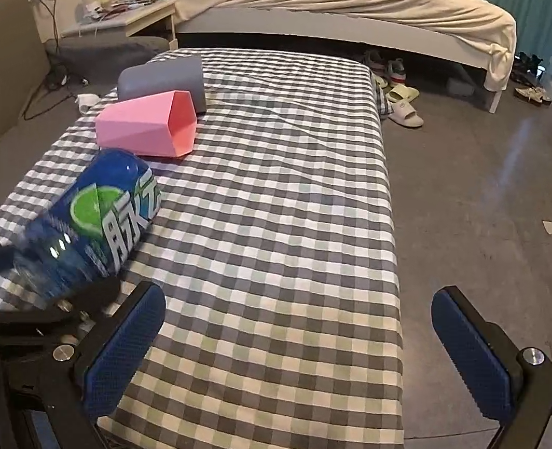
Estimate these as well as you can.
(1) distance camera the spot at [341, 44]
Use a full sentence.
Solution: The distance from the camera to the spot at [341, 44] is 160.4 cm.
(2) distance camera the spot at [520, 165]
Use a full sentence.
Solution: The distance from the camera to the spot at [520, 165] is 115.3 cm.
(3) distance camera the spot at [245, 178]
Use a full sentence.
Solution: The distance from the camera to the spot at [245, 178] is 28.9 cm.
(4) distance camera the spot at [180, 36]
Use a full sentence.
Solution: The distance from the camera to the spot at [180, 36] is 153.4 cm.
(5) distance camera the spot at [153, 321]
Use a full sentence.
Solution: The distance from the camera to the spot at [153, 321] is 10.1 cm.
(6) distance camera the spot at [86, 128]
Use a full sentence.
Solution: The distance from the camera to the spot at [86, 128] is 34.6 cm.
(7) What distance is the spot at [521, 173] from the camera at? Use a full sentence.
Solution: The estimated depth of the spot at [521, 173] from the camera is 111.4 cm.
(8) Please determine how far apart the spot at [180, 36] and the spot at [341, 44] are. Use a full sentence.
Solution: The real-world distance between the spot at [180, 36] and the spot at [341, 44] is approximately 93.4 cm.
